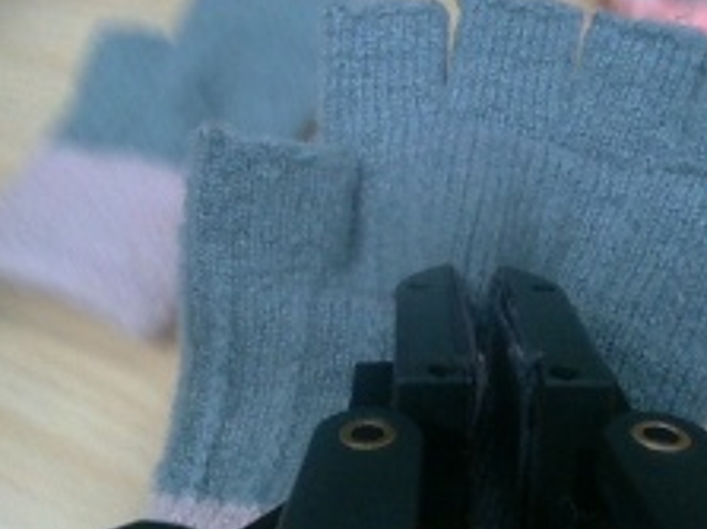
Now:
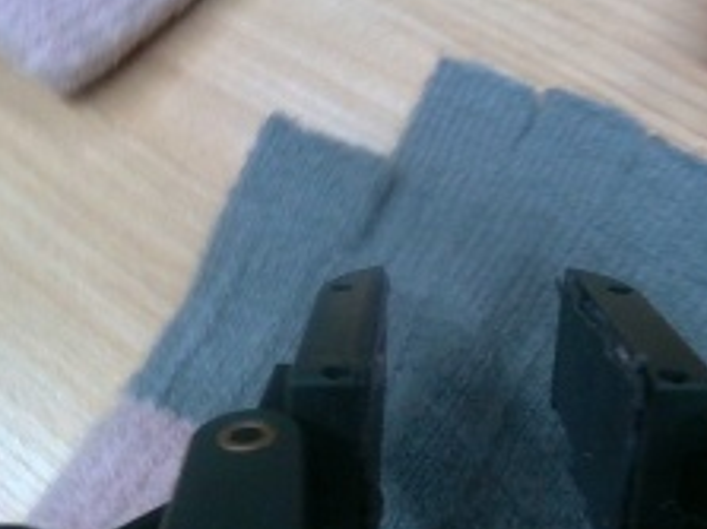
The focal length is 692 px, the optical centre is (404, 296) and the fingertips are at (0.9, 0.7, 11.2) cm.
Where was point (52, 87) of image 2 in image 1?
[142, 336]
